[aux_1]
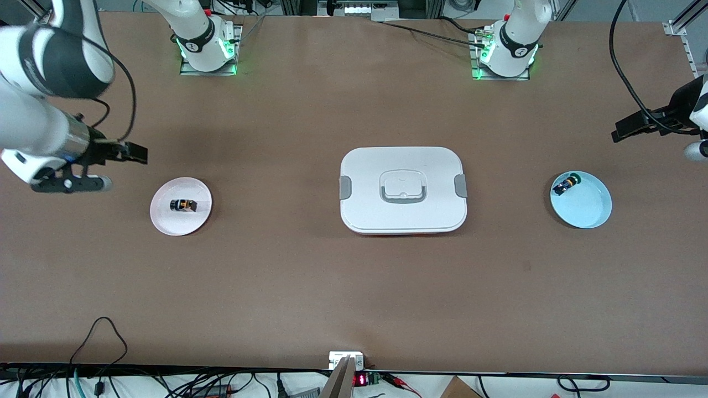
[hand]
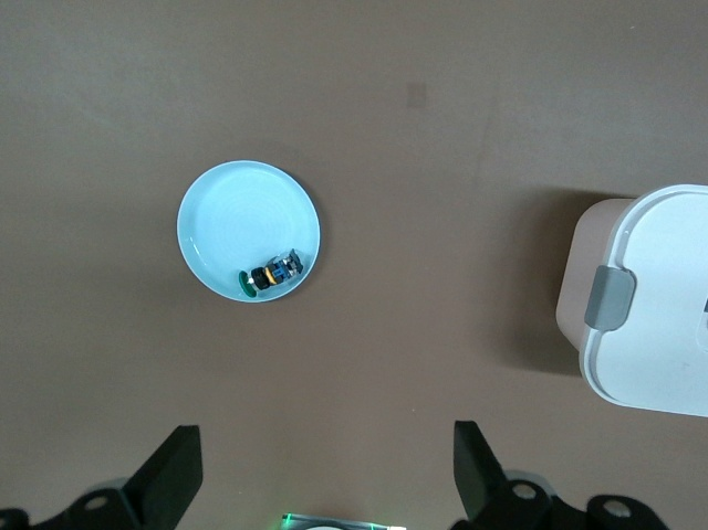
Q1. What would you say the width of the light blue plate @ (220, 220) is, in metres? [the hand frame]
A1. Around 0.188m

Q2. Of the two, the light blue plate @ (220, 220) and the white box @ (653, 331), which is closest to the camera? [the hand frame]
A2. The white box

